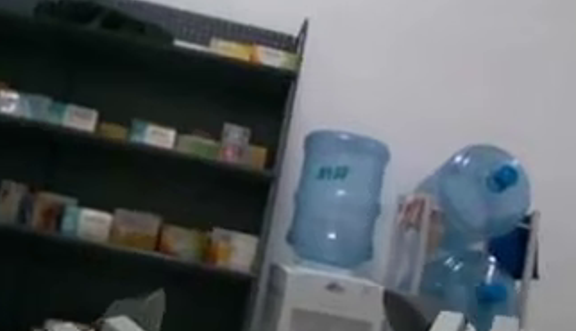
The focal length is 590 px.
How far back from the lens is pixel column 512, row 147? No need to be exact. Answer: approx. 7 ft
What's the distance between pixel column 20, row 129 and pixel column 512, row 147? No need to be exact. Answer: approx. 5 ft
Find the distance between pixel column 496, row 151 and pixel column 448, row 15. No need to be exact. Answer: approx. 2 ft
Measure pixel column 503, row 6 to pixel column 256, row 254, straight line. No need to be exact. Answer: approx. 4 ft
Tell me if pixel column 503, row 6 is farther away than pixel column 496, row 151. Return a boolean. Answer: true
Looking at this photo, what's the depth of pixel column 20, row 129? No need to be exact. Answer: approx. 6 ft
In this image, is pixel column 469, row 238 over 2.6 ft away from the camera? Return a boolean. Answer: true
